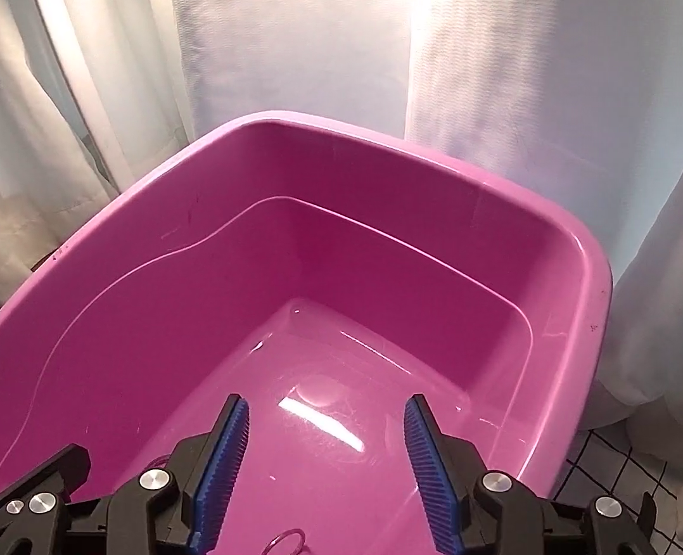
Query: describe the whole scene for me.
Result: a robot gripper with two blue-padded fingers is reaching over a big pink plastic tub. the tub looks mostly empty, apart from a thin curved loop near the bottom of the view. pale white curtains hang around it, and a bit of white surface with dark grid lines shows at the lower right.
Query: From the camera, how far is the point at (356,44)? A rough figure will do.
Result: ~0.28 m.
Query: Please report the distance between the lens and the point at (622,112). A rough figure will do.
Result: ~0.13 m.
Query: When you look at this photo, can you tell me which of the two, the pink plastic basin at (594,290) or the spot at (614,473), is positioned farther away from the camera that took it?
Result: The spot at (614,473).
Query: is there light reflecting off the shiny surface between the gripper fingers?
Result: yes, there's a bright reflection there.
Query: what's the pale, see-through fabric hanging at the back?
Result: it looks like a sheer white curtain.
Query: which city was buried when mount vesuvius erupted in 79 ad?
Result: pompeii was buried in that eruption, along with nearby towns like herculaneum.
